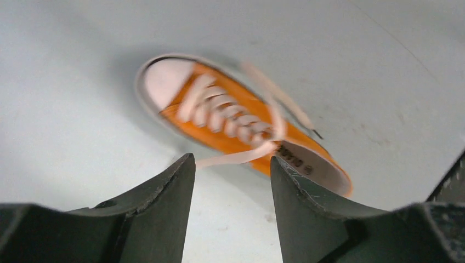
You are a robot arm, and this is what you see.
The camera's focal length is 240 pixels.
Are the parallel jaws to the right of the small orange canvas sneaker? Yep.
Measured directly from the gripper's fingertips, is the white rubber toe cap at pixel column 166, row 74 more than 6 centimetres away? Yep.
Would the gripper's fingertips pass the small orange canvas sneaker on a forward move of 6 centimetres? Nope.
